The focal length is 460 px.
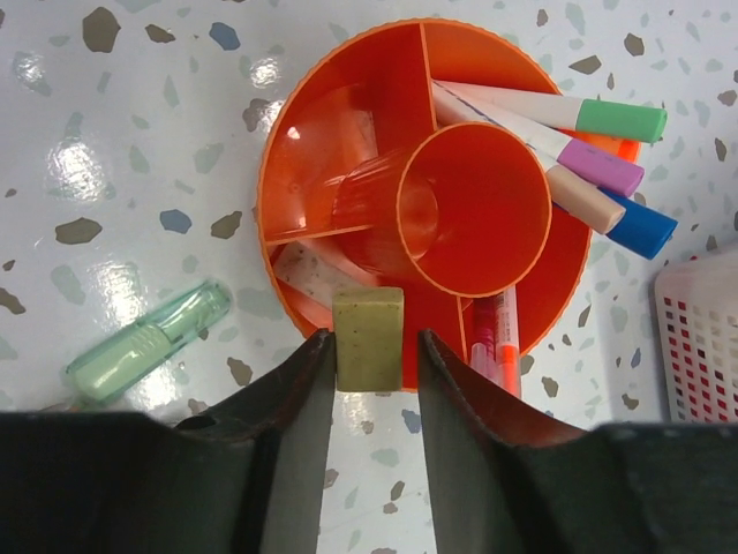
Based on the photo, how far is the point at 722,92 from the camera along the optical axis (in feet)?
1.148

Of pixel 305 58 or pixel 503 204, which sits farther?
pixel 305 58

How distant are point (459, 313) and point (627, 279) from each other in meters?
0.219

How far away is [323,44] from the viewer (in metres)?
0.252

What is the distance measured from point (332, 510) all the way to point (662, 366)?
0.280 metres

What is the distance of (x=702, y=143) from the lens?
35.0 centimetres

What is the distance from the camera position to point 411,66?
7.20 inches

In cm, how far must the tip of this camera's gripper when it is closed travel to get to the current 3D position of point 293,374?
4.9

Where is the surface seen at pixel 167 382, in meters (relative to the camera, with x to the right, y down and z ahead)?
(-0.115, 0.054, 0.246)

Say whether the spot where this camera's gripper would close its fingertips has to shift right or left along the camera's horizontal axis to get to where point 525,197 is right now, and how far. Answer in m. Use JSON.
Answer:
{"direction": "right", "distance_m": 0.059}

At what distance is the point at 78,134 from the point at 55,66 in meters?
0.032

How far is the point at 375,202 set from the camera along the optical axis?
0.174 meters

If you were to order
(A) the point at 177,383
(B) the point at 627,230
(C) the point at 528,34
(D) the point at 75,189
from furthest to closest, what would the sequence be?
(C) the point at 528,34 > (A) the point at 177,383 > (D) the point at 75,189 > (B) the point at 627,230

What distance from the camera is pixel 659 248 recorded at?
6.49 inches

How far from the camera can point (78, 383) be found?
0.220 m

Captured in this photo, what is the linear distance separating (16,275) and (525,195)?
239 millimetres

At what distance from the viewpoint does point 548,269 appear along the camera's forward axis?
21.5 centimetres

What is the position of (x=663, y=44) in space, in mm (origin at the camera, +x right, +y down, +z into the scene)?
(208, -175, 327)

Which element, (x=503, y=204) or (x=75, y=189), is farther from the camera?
(x=75, y=189)

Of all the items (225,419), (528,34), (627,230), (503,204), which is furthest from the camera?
(528,34)

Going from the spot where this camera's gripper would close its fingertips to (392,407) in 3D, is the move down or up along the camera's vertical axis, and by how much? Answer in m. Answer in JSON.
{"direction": "down", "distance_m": 0.061}

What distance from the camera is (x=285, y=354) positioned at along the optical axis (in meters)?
0.265

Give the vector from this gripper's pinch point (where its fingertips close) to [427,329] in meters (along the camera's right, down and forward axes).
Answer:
(0.018, -0.003, 0.002)

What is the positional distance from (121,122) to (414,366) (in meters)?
0.188

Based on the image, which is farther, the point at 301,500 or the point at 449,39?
the point at 449,39

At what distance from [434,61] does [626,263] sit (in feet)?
0.752

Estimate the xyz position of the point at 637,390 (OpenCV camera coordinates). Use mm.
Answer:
(205, 85, 357)
